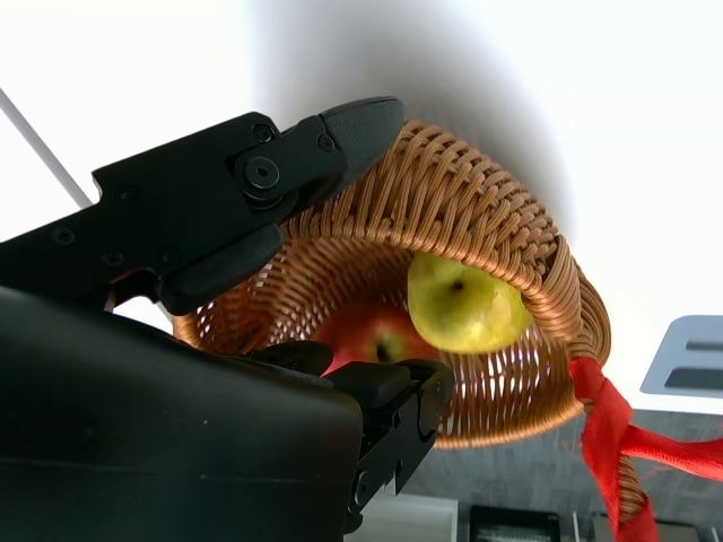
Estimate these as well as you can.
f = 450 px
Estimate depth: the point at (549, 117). 20.1 cm
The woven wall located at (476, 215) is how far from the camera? 16.2 cm
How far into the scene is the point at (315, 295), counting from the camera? 27.5 cm
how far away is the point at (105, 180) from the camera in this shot 7.8 cm
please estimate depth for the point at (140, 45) 21.4 cm
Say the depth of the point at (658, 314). 29.1 cm
